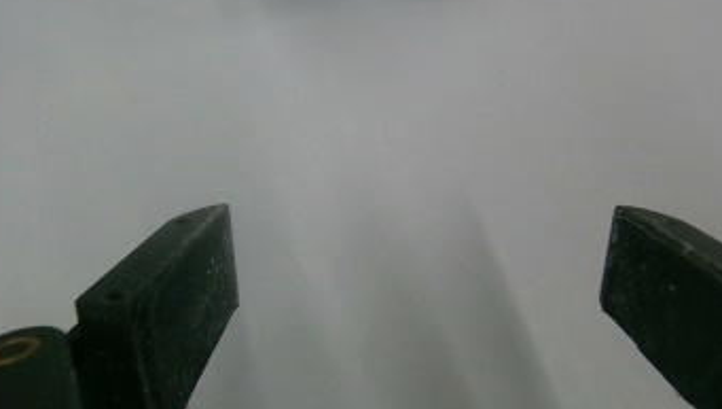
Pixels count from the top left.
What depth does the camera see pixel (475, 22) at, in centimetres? 16.4 cm
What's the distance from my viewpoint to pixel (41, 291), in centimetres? 14.2 cm
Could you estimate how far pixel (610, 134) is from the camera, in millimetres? 149 mm
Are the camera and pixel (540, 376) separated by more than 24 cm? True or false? false
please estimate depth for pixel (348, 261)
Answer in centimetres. 14.1 cm
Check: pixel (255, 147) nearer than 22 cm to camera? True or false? true
